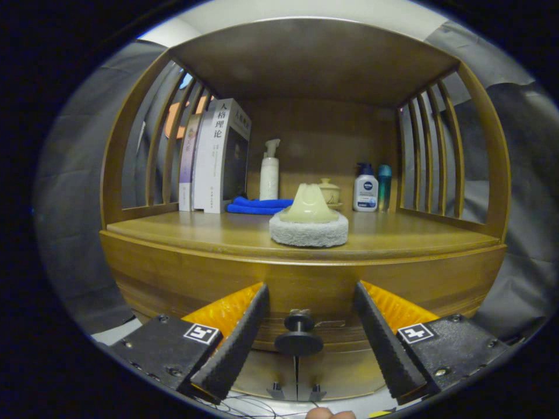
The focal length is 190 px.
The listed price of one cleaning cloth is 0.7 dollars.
### depth from camera for the wooden cabinet at (308, 274)
5.3 inches

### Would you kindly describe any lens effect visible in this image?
Strong fisheye distortion with dark corners.

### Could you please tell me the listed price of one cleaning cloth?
The listed price of one cleaning cloth is 0.7 dollars.

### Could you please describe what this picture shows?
A gripper's two jaws are in front of a wooden cabinet whose shelf holds books, bottles, a blue cloth, a lidded pot and a pale green brush with fuzzy grey-white bristles.

### Measure how far the wooden cabinet at (308, 274) and the folded blue cloth at (259, 205) are from each other.
9.3 inches

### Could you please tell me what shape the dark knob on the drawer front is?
The dark knob is round.

